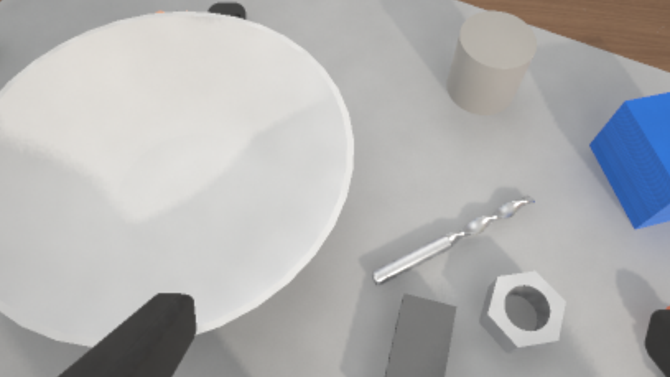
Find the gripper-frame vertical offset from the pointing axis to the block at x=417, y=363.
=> 8.2 cm down.
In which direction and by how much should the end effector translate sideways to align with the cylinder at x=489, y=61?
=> That's 5.0 cm to the right.
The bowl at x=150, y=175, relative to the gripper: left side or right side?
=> left
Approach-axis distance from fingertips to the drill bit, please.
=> That'd be 14.2 cm.
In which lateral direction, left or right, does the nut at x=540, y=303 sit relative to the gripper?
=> That's right.
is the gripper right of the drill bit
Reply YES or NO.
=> NO
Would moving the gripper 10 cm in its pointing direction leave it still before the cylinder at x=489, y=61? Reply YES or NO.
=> YES
